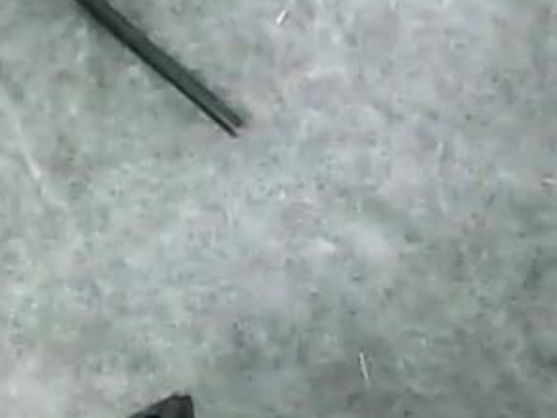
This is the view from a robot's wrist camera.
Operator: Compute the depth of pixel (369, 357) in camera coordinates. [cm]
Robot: 14.1 cm
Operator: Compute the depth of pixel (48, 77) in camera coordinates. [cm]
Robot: 14.6 cm
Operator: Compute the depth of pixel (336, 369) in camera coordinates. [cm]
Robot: 14.0 cm
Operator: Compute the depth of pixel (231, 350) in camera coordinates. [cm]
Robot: 13.9 cm
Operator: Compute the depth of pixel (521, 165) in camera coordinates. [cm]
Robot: 14.9 cm
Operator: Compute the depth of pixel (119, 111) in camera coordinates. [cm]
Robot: 14.6 cm
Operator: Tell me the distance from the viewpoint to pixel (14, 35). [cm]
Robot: 14.7 cm
